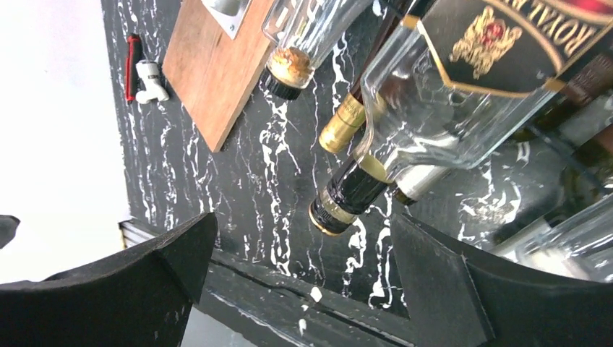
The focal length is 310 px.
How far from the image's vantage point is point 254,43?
42.3 centimetres

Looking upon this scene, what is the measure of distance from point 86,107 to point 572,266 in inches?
38.75

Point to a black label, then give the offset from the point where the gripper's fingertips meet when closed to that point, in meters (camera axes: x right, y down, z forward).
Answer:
[463, 80], offset (0.063, -0.057, -0.028)

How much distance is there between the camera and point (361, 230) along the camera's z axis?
37.2 cm

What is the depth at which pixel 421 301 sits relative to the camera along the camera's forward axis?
10.9 centimetres

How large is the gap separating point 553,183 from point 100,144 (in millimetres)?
959

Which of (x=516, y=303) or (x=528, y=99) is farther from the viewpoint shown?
(x=528, y=99)

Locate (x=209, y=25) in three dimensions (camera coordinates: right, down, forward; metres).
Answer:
(-0.150, -0.234, 0.481)

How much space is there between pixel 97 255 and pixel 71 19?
61.3 centimetres

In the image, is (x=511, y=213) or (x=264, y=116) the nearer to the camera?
(x=511, y=213)

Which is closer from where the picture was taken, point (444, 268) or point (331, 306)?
point (444, 268)

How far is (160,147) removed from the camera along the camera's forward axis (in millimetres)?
674

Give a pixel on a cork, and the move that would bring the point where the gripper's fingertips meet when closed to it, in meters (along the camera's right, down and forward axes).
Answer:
[289,69], offset (-0.009, -0.085, 0.043)

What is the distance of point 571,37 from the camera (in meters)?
0.105

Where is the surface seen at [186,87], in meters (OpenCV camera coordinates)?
(-0.213, -0.157, 0.550)

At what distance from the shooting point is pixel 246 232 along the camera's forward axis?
0.519 meters

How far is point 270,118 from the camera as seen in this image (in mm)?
442

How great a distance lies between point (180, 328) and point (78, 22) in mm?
959

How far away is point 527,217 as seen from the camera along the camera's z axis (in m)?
0.260
